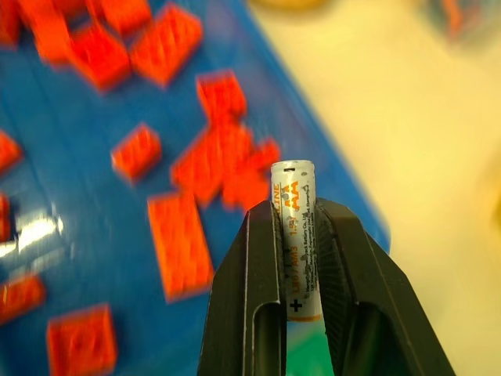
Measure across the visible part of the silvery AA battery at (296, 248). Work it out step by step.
Real span ≈ 4.6 cm
Opposite edges: (292, 160), (300, 321)
Span in pixels = √((300 - 292)² + (321 - 160)²) = 161 px
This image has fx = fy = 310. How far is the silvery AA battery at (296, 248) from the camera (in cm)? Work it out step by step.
Depth = focal length × real span / span in pixels = 310 × 4.6 / 161 = 8.9 cm
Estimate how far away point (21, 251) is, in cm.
17.7
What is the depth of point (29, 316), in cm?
16.4
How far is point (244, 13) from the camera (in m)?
0.26
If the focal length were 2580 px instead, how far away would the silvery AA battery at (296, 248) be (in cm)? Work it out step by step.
Depth = focal length × real span / span in pixels = 2580 × 4.6 / 161 = 73.7 cm
